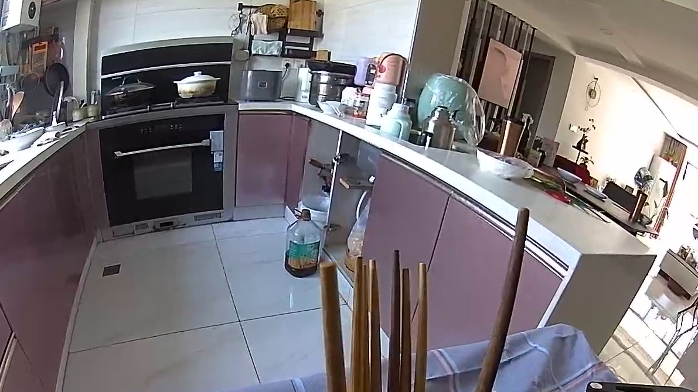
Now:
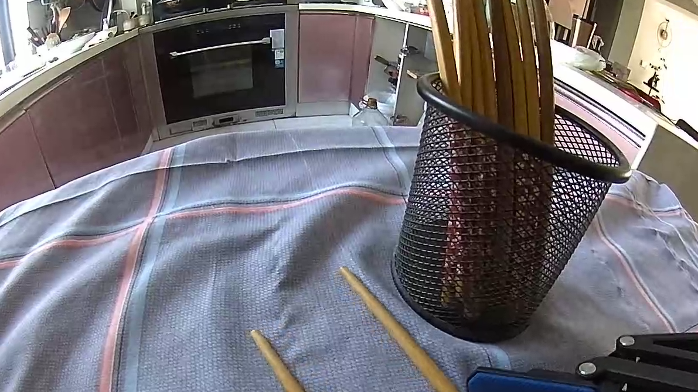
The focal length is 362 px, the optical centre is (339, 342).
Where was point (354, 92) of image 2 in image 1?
[289, 194]
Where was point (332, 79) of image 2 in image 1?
[268, 180]
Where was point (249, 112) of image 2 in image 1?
[188, 216]
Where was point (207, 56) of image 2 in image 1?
[149, 157]
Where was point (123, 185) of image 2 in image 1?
out of view
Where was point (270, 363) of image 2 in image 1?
out of view
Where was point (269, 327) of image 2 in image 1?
out of view
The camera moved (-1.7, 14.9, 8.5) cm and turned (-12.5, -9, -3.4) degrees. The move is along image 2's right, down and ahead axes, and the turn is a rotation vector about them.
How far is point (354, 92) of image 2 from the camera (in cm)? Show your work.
Match in image 1: (289, 194)
Lens distortion: too large to triangulate
Depth ≈ 189.6 cm
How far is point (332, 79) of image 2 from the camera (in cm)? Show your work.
Match in image 1: (268, 180)
Lens distortion: too large to triangulate
Depth ≈ 181.9 cm
